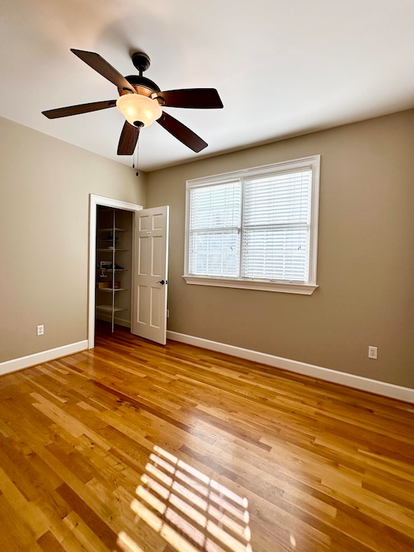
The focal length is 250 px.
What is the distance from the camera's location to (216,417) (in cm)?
218

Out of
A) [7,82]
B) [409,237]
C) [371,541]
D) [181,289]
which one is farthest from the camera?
[181,289]

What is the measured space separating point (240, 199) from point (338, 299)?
5.58ft

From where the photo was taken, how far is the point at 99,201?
3.57 meters

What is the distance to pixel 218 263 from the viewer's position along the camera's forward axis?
360 cm

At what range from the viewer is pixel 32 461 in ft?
5.37

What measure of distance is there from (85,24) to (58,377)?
3037 mm

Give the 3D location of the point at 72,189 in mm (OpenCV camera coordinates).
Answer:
(-1774, -1149, 3259)

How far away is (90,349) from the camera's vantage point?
3565 millimetres

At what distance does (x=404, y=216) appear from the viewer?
244 cm

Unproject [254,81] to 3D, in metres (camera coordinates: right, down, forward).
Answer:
(0.38, -1.58, 2.00)

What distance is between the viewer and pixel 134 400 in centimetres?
236

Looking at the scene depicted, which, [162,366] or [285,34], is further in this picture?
[162,366]

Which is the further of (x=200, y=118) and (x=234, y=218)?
(x=234, y=218)

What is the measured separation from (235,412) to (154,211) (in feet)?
9.44

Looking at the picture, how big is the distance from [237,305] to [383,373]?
1.67 meters

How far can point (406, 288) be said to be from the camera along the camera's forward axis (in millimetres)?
2469

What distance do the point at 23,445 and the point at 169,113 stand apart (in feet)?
9.96

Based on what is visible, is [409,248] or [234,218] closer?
[409,248]

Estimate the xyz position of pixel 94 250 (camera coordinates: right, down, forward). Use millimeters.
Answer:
(-1592, -376, 3552)

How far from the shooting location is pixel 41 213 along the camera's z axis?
9.79ft

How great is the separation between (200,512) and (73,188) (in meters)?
3.50

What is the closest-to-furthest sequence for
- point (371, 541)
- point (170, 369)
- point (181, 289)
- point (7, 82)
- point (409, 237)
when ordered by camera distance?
point (371, 541), point (7, 82), point (409, 237), point (170, 369), point (181, 289)
